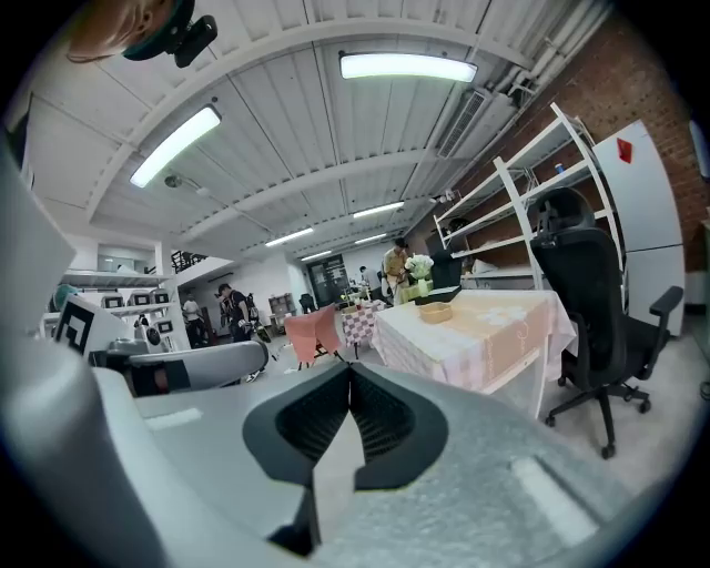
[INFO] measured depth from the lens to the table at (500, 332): 0.37m.
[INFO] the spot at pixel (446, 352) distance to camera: 0.38m.
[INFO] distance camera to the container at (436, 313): 0.60m.
